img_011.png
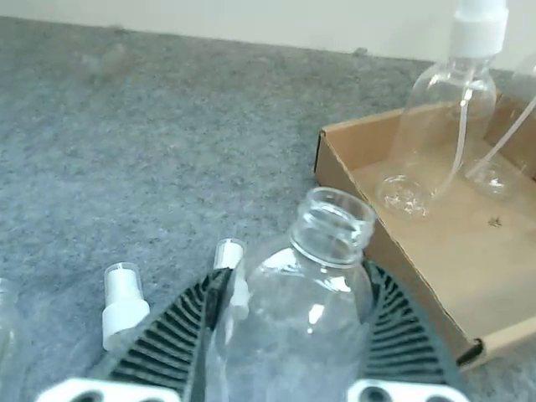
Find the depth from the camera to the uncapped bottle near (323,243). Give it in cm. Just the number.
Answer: 10.0
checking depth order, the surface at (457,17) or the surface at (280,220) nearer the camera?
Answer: surface at (457,17)
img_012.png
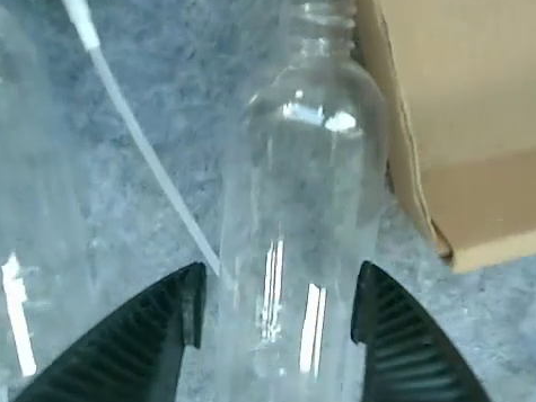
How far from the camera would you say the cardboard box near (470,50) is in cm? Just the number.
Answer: 14.6
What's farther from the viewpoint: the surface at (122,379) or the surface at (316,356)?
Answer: surface at (316,356)
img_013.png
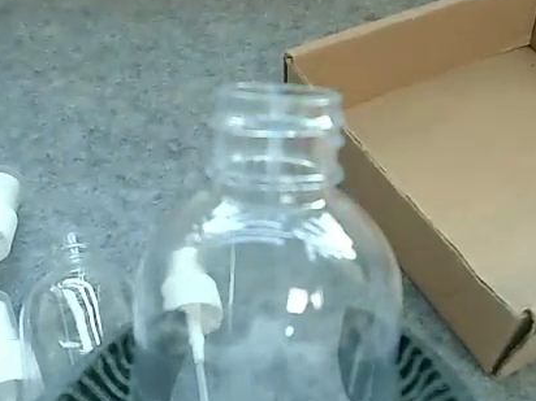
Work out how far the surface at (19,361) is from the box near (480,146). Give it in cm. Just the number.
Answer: 21.2
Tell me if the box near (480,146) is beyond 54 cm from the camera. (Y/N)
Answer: N
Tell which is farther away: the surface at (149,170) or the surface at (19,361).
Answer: surface at (149,170)
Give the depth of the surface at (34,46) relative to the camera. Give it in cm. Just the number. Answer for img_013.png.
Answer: 34.0
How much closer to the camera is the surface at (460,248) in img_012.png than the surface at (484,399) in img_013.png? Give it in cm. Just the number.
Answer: 7.2
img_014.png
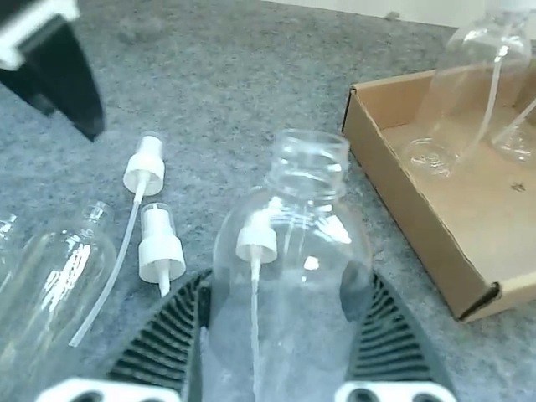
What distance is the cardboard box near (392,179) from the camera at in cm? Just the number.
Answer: 21.7
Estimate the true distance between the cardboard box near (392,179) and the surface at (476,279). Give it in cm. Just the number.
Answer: 7.1
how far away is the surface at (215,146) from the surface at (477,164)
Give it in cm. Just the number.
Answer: 18.2
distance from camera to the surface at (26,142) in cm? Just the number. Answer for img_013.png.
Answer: 28.4
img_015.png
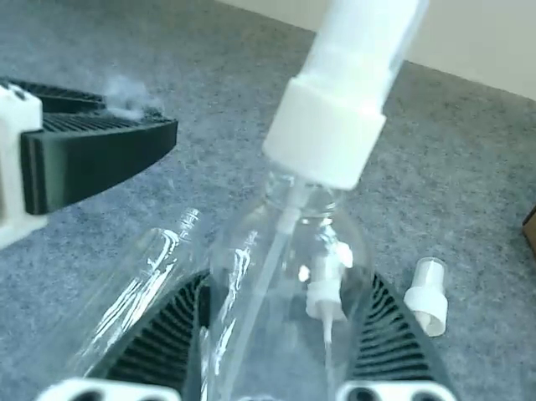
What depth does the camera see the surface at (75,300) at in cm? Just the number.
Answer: 21.0
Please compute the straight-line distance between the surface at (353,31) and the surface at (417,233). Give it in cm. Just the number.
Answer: 20.9
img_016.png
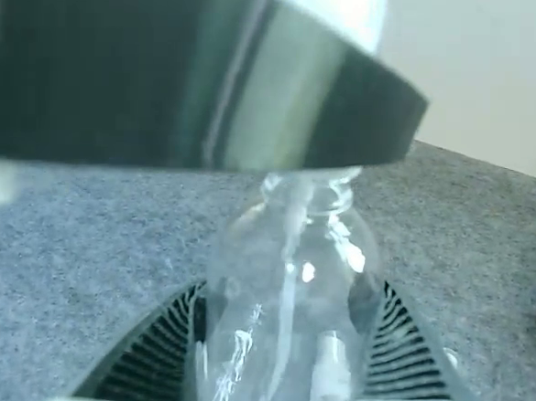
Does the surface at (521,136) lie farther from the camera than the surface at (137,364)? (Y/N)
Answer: Y
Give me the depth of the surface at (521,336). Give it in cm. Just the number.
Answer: 25.0
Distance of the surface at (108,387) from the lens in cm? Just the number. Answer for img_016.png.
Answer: 7.8
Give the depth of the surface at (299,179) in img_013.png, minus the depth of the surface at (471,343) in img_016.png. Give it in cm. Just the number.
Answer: -11.6
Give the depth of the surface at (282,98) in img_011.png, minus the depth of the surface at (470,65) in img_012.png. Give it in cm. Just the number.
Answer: 19.0
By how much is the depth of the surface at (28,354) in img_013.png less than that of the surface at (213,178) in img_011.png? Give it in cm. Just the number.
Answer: 7.0
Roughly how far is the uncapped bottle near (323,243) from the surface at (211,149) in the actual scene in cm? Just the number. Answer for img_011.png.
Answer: 20.4
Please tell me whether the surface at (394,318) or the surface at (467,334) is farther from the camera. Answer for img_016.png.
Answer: surface at (467,334)
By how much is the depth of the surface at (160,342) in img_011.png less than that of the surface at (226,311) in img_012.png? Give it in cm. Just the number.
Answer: 8.4
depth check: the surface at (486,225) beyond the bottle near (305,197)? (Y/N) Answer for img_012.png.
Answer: N
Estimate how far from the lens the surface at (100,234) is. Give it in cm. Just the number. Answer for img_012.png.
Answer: 16.0
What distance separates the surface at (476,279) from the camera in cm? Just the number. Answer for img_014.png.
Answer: 16.8
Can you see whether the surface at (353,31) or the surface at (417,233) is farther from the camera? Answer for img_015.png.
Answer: surface at (417,233)
